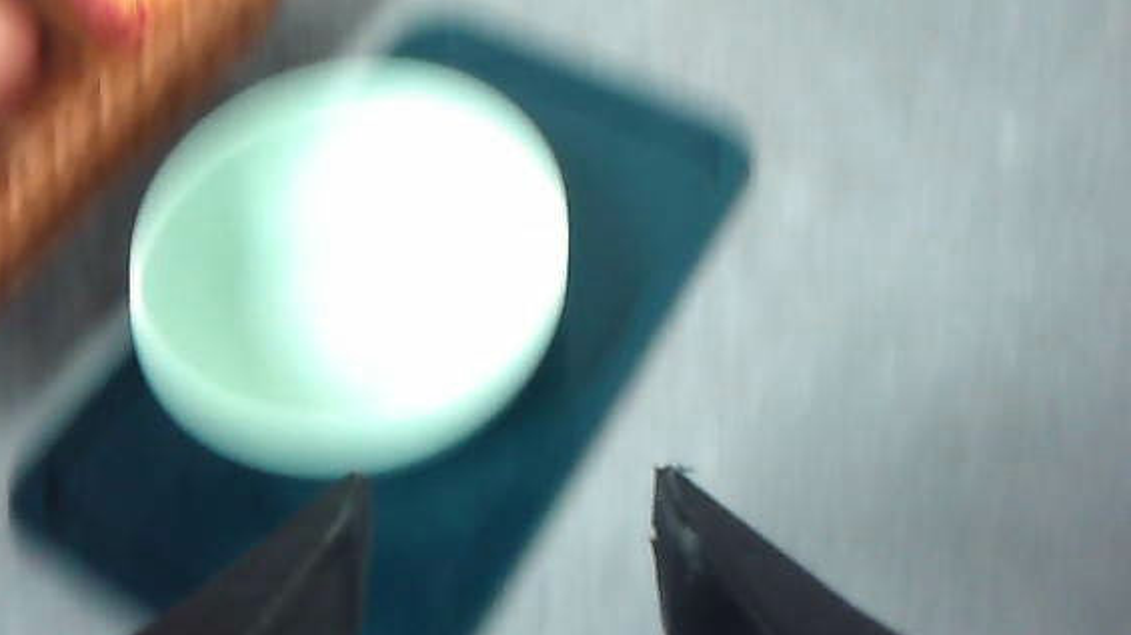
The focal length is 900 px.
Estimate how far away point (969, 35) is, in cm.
37.8
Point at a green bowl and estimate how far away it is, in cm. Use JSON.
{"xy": [351, 251], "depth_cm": 31.9}
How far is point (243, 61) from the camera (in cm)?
39.6
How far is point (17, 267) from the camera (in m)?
0.342
